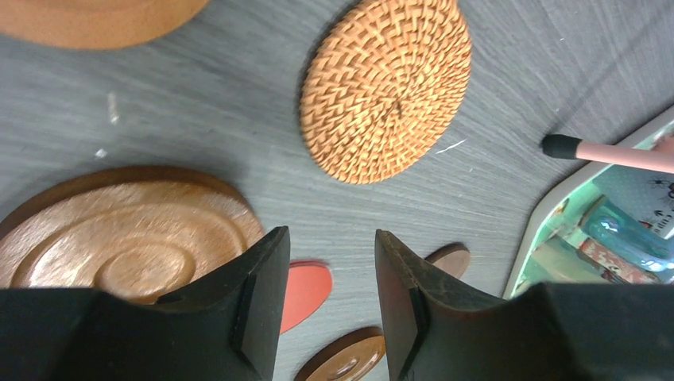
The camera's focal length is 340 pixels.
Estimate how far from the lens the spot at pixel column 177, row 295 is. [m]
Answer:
I'd estimate 0.07 m.
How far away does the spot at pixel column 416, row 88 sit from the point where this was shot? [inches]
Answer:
I'd say 7 in.
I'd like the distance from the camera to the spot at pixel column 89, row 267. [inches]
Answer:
Looks like 5 in.
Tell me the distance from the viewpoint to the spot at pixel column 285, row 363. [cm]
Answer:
The camera is 30 cm from the spot at pixel column 285, row 363.
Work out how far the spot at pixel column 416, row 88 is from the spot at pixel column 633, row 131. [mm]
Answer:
The distance is about 374 mm.
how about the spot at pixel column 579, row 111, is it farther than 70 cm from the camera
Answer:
nope
